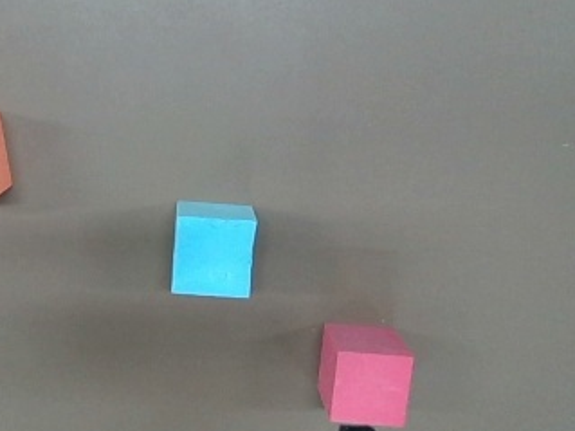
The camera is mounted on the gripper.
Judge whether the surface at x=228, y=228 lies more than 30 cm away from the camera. Yes.
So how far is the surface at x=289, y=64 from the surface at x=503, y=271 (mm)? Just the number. 248
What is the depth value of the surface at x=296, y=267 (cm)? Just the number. 59.2
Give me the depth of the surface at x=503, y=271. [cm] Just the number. 61.5
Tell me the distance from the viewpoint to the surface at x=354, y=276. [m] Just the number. 0.600
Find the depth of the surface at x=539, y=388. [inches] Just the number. 25.3
